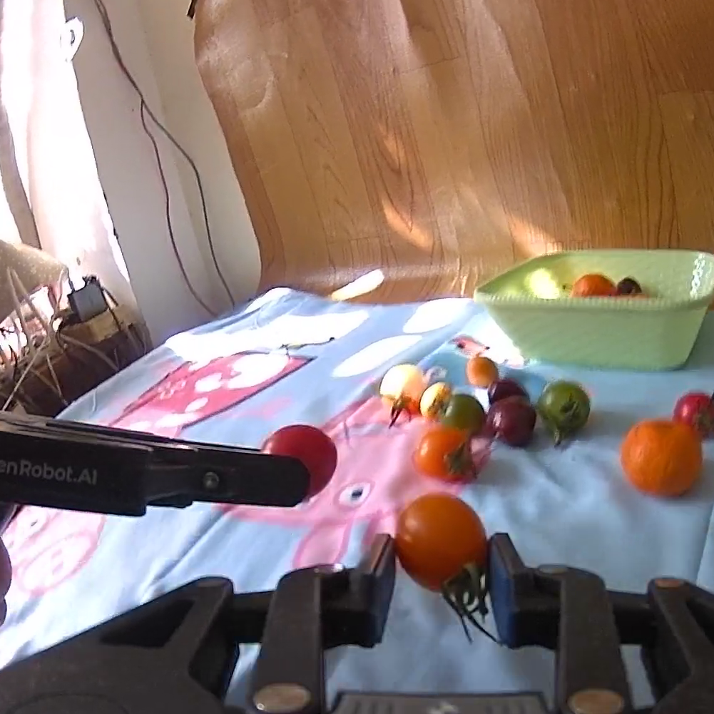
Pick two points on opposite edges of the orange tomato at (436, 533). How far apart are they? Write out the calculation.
Physical size: about 2.3 cm
Edge pixels: (417, 498), (457, 573)
Apparent size = sqrt((457 - 417)^2 + (573 - 498)^2) = 85 px
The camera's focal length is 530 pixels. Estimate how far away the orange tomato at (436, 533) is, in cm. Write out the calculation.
Depth = focal length * physical size / apparent size = 530 * 2.3 / 85 = 14.3 cm
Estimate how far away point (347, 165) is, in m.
0.598
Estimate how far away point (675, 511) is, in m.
0.215
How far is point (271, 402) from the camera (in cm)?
41.5
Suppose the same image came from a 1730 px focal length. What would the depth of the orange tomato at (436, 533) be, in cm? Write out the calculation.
Depth = focal length * physical size / apparent size = 1730 * 2.3 / 85 = 46.8 cm
